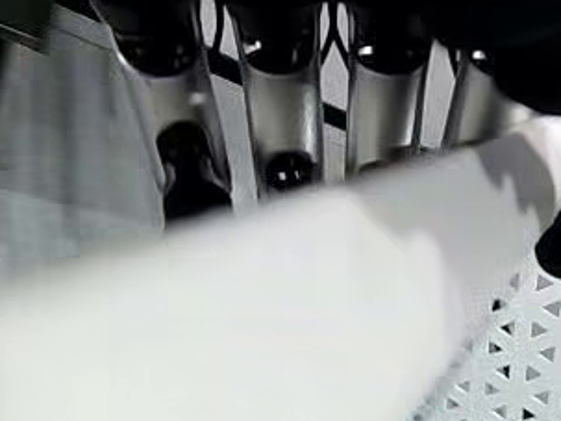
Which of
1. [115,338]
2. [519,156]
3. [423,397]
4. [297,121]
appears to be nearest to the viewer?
[115,338]

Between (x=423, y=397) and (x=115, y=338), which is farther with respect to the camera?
(x=423, y=397)

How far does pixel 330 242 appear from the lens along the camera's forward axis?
6.9 centimetres

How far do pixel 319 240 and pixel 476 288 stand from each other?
1.60 inches

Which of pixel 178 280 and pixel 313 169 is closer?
pixel 178 280

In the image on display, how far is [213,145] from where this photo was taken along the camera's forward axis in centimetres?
12.3

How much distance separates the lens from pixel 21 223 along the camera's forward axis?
877 millimetres

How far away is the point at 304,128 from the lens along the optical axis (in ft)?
0.428

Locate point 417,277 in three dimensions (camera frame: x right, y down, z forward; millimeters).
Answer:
(19, 9, 79)

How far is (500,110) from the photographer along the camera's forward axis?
0.335 feet

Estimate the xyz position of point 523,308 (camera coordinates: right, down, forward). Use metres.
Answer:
(0.090, 0.036, 0.203)

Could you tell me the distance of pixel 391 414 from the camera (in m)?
0.072

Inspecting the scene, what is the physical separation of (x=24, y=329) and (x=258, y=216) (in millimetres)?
27

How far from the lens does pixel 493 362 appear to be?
0.210m

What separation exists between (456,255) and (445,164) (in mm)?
15

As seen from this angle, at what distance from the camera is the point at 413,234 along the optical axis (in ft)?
0.262

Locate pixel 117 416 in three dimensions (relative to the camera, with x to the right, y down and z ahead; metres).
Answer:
(-0.014, 0.017, 0.048)

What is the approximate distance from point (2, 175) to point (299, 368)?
94.5 cm

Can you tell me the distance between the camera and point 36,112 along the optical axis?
1.021 metres

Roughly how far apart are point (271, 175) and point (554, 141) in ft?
0.198

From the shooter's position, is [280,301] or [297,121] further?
[297,121]

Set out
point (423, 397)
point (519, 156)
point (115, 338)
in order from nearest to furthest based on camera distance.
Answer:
1. point (115, 338)
2. point (423, 397)
3. point (519, 156)

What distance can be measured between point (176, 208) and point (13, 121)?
954 millimetres
